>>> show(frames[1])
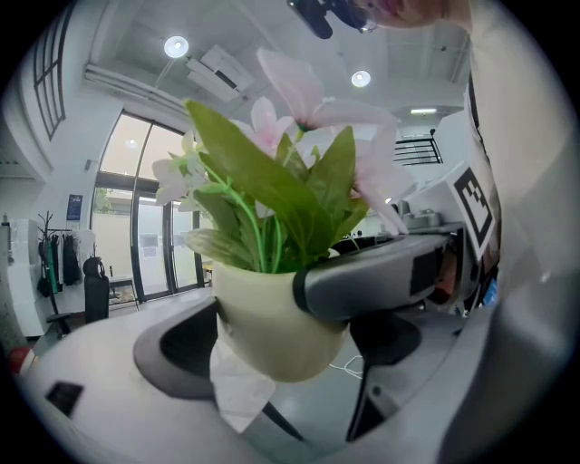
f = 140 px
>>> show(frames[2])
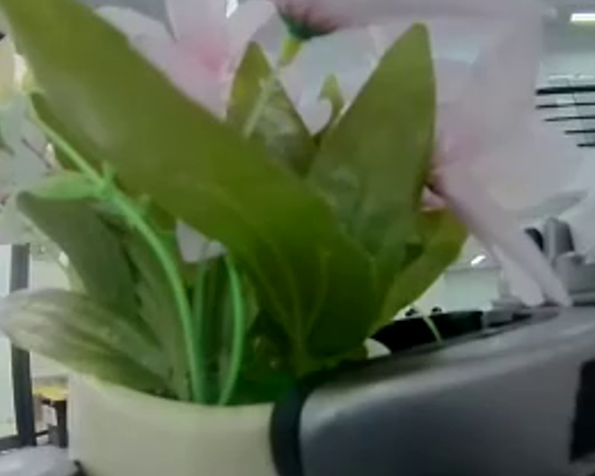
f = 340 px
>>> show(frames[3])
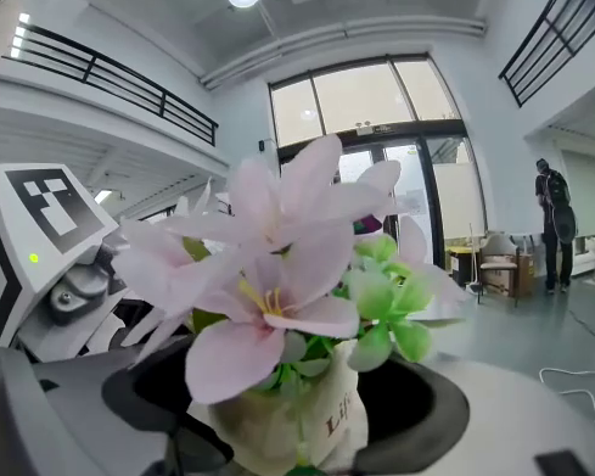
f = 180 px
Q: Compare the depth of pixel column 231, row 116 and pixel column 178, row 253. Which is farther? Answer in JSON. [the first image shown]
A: {"answer": "pixel column 231, row 116"}
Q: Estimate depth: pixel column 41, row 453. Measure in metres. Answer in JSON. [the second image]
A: {"answer_m": 2.17}
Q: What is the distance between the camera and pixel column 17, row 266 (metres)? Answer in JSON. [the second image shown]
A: {"answer_m": 2.76}
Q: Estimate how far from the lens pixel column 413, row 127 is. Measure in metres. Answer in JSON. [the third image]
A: {"answer_m": 2.58}
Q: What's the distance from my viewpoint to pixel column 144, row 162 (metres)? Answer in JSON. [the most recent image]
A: {"answer_m": 2.16}
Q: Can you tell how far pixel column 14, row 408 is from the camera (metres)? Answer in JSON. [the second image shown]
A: {"answer_m": 2.35}
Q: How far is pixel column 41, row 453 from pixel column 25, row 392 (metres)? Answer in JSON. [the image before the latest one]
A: {"answer_m": 0.64}
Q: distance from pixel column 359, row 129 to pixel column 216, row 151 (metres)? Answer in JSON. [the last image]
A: {"answer_m": 2.54}
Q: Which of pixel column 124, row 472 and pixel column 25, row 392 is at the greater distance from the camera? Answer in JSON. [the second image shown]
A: {"answer": "pixel column 25, row 392"}
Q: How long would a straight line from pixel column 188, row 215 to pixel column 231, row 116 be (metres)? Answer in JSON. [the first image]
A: {"answer_m": 3.29}
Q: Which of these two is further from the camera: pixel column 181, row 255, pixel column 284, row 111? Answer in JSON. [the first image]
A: {"answer": "pixel column 284, row 111"}
